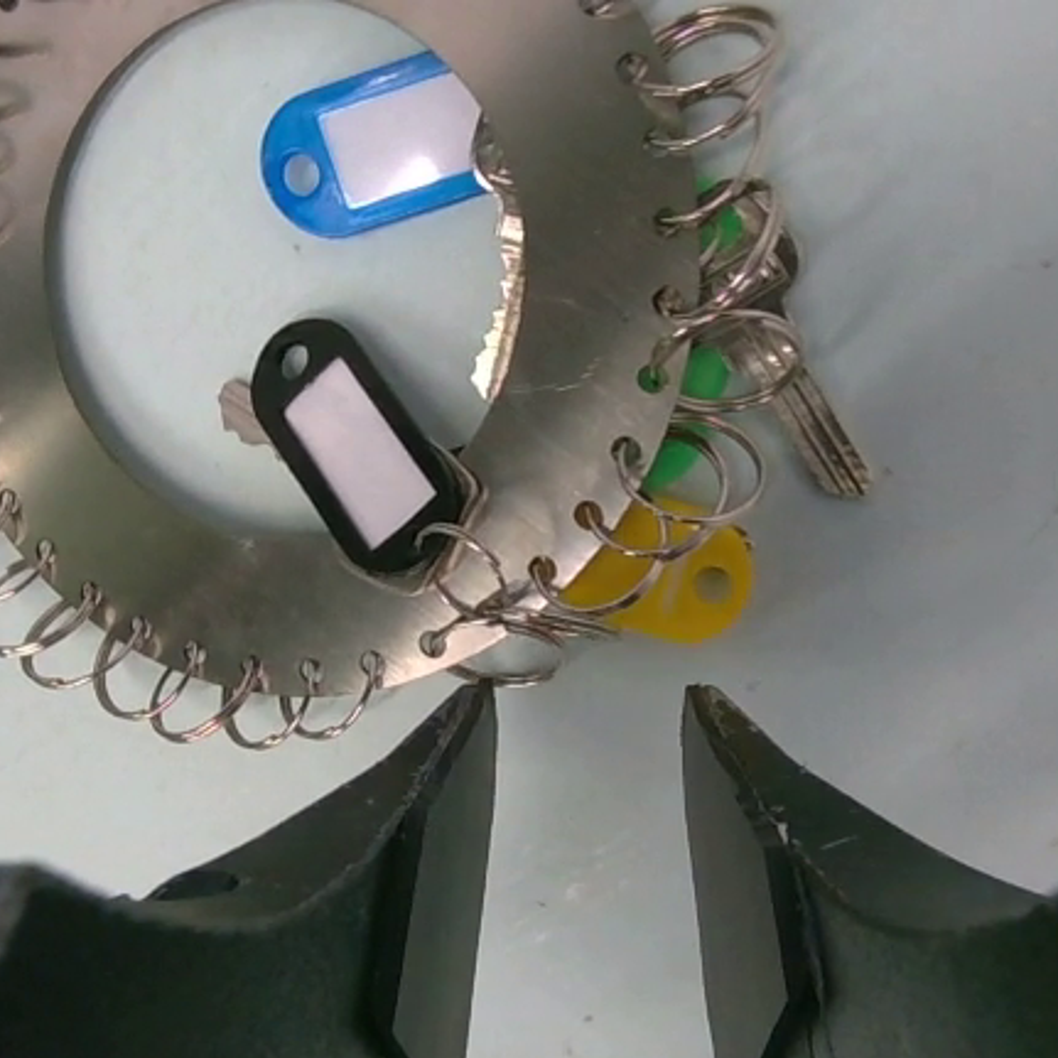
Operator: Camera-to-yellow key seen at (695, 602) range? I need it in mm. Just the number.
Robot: 159
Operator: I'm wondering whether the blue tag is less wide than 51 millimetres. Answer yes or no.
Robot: yes
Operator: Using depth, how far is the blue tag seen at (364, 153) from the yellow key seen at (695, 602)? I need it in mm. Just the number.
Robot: 91
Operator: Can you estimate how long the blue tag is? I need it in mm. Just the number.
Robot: 37
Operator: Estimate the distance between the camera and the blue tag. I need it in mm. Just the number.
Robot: 154
